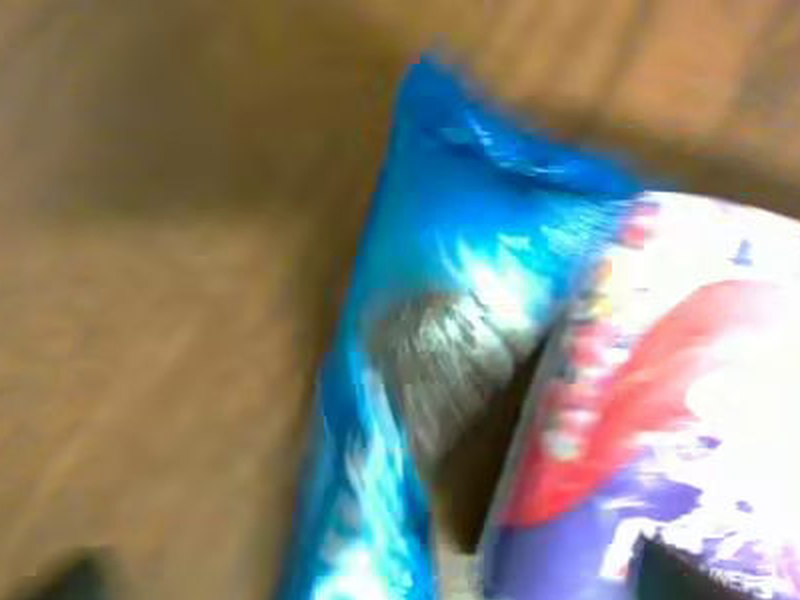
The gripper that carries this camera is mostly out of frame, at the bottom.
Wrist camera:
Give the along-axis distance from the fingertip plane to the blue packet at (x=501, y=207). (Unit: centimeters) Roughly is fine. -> ~11 cm.
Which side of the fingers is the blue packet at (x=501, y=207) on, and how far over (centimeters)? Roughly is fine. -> 4 cm right.
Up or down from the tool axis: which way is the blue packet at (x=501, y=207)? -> Up.
